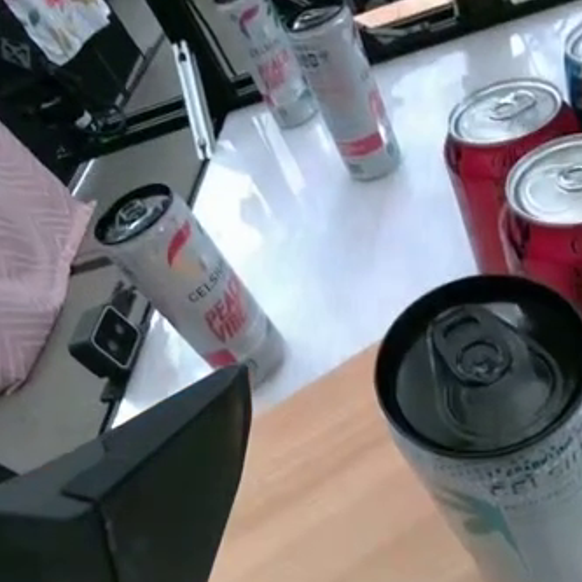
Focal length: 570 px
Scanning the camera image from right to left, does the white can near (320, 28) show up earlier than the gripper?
no

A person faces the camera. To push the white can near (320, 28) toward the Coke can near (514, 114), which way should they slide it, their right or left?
left

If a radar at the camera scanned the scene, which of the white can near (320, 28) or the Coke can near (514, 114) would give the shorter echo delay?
the Coke can

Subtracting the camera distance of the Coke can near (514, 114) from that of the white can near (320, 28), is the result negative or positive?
positive

